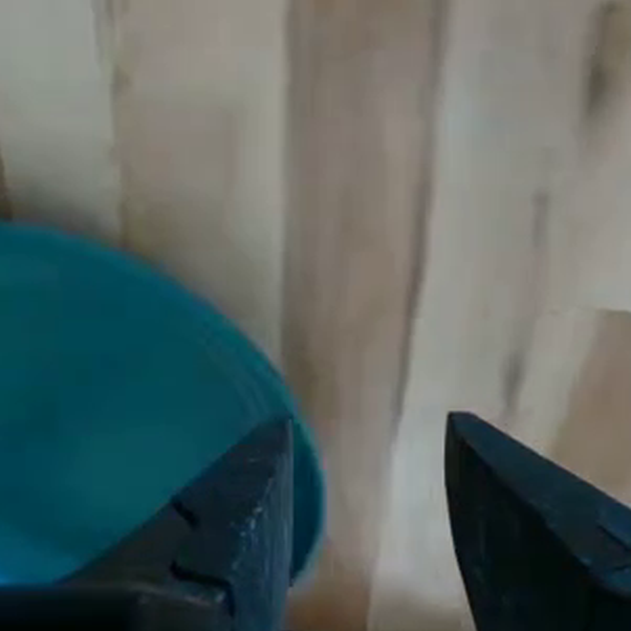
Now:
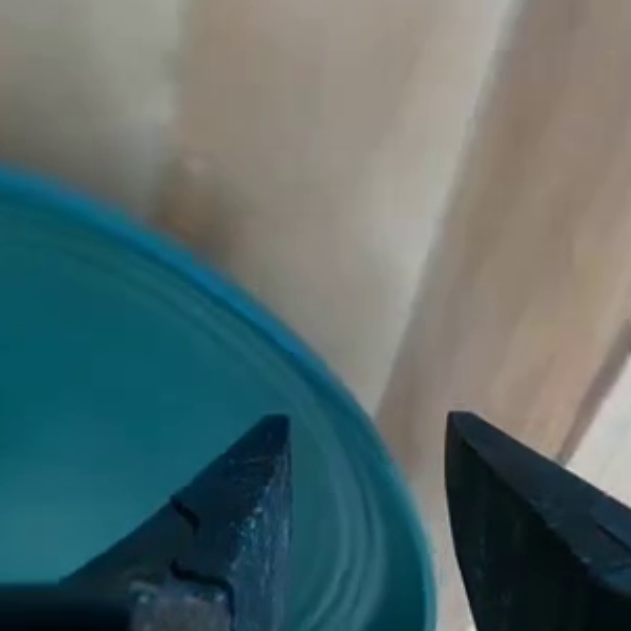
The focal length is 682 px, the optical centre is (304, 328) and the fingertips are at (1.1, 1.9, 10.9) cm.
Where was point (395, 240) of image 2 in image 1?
[258, 240]
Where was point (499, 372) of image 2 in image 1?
[345, 311]
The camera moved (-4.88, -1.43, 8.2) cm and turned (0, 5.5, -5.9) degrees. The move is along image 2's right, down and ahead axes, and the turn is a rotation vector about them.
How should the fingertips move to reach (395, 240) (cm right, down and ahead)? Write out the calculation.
Match in image 1: (258, 240)
Lens distortion: small
With the camera's turn undone = (258, 240) rotated by (0, -5.5, 5.9) degrees = (201, 231)
Disparity in x = 201 - 395 = -194 px
Pixels from centre = 201 - 304 = -103 px
Depth = (focal length × move right - pixels from centre × move ahead) / disparity = (682 × (-4.88) - (-103) × 8.2) / (-194) = (-3328.16 - (-844.6)) / (-194) = -2483.56 / (-194) = 12.8 cm
Right of the camera = (x - centre x) × depth / focal length = (395 - 304) × 12.8 / 682 = 1.7 cm
Down from the camera = (y - centre y) × depth / focal length = (240 - 328) × 12.8 / 682 = -1.7 cm
Offset = (right, down, depth) - fingertips = (1.7, -1.7, 12.8) - (1.1, 1.9, 10.9) = (0.6, -3.6, 1.9) cm
Is that point where the fingertips would close? no
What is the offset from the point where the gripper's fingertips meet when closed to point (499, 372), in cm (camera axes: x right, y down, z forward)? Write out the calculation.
Match in image 1: (345, 311)
Lens distortion: small
With the camera's turn undone = (345, 311) rotated by (0, -5.5, 5.9) degrees = (281, 312)
Disparity in x = 281 - 499 = -218 px
Pixels from centre = 281 - 304 = -23 px
Depth = (focal length × move right - pixels from centre × move ahead) / disparity = (682 × (-4.88) - (-23) × 8.2) / (-218) = (-3328.16 - (-188.6)) / (-218) = -3139.56 / (-218) = 14.4 cm
Right of the camera = (x - centre x) × depth / focal length = (499 - 304) × 14.4 / 682 = 4.1 cm
Down from the camera = (y - centre y) × depth / focal length = (372 - 328) × 14.4 / 682 = 0.9 cm
Offset = (right, down, depth) - fingertips = (4.1, 0.9, 14.4) - (1.1, 1.9, 10.9) = (3.0, -1.0, 3.5) cm
Is that point where the fingertips would close? no
